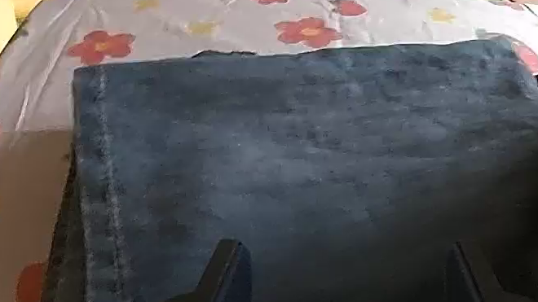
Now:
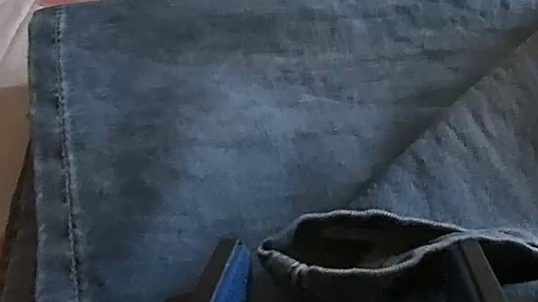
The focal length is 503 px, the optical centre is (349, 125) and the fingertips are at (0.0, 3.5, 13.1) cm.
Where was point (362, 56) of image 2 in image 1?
[358, 114]
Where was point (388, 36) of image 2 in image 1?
[380, 96]
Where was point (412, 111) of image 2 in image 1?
[403, 161]
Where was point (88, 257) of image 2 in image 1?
[131, 280]
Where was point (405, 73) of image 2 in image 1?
[395, 127]
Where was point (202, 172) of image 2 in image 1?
[224, 214]
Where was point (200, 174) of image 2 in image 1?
[222, 215]
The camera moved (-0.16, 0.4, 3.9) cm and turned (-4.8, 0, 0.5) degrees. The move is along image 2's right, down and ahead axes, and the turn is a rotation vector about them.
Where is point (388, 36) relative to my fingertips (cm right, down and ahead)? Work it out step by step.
Match in image 1: (380, 96)
Lens distortion: too large to triangulate
Depth by eye ≈ 22.5 cm
Right of the camera = (x - centre x) × depth / focal length = (388 - 349) × 22.5 / 503 = 1.7 cm
Down from the camera = (y - centre y) × depth / focal length = (36 - 125) × 22.5 / 503 = -4.0 cm
Offset = (right, down, depth) - fingertips = (1.7, -4.0, 22.5) - (0.0, 3.5, 13.1) = (1.7, -7.5, 9.4) cm
Between the fingers? no
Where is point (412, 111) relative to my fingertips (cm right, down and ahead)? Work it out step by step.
Match in image 1: (403, 161)
Lens distortion: small
Without the rotation = (403, 161) rotated by (4.8, 0, -0.5) degrees = (403, 118)
Disparity in x = 403 - 412 = -9 px, too small to triangulate
Depth by eye ≈ 20.4 cm
Right of the camera = (x - centre x) × depth / focal length = (412 - 349) × 20.4 / 503 = 2.6 cm
Down from the camera = (y - centre y) × depth / focal length = (111 - 125) × 20.4 / 503 = -0.6 cm
Offset = (right, down, depth) - fingertips = (2.6, -0.6, 20.4) - (0.0, 3.5, 13.1) = (2.6, -4.1, 7.3) cm
Between the fingers? no
